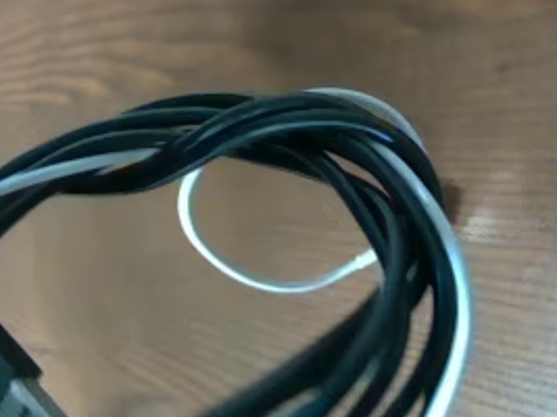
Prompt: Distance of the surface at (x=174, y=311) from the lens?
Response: 40 cm.

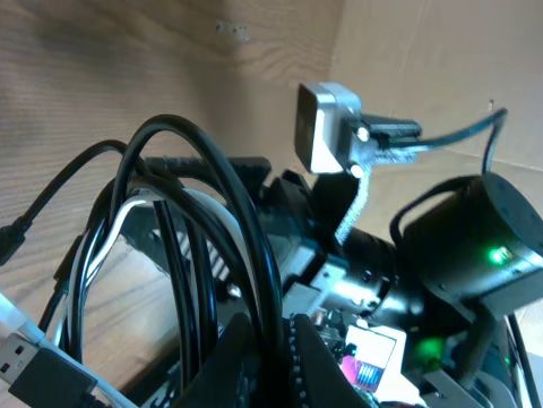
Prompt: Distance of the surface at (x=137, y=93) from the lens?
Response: 32 cm.

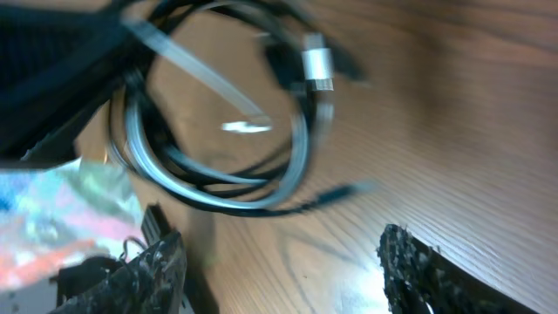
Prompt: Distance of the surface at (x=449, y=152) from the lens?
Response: 20 cm.

